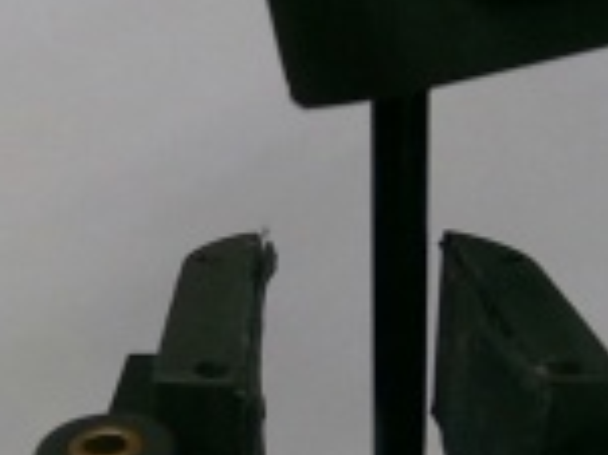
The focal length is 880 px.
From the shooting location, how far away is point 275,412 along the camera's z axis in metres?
0.236

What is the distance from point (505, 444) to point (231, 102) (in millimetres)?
259

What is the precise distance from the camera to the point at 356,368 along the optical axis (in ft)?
0.804

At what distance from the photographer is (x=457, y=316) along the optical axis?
0.097m

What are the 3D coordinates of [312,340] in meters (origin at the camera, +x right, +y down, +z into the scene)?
(0.002, 0.033, 0.252)

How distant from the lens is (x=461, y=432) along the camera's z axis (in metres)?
0.093

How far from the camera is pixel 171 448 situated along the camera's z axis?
0.235 ft

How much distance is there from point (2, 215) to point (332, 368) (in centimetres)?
12.6

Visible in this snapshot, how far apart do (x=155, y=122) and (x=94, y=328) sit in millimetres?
93

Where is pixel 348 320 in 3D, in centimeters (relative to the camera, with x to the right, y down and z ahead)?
(1.3, 2.7, 25.7)

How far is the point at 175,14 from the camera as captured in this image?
368 millimetres

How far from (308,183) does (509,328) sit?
0.215m

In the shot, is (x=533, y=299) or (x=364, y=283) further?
(x=364, y=283)

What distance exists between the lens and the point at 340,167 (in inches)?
11.88

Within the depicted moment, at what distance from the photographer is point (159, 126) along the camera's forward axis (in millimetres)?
319

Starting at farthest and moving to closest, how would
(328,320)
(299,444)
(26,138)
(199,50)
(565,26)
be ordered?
(199,50) > (26,138) > (328,320) > (299,444) > (565,26)

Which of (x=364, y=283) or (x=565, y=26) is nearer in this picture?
(x=565, y=26)

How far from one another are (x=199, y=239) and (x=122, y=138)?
59 mm

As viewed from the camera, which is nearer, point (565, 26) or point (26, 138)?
point (565, 26)

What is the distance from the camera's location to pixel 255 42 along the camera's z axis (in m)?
0.352

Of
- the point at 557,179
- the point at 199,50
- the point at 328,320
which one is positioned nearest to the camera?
the point at 328,320

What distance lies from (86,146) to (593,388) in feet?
0.863

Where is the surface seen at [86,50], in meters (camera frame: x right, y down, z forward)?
(-0.088, -0.071, 0.352)
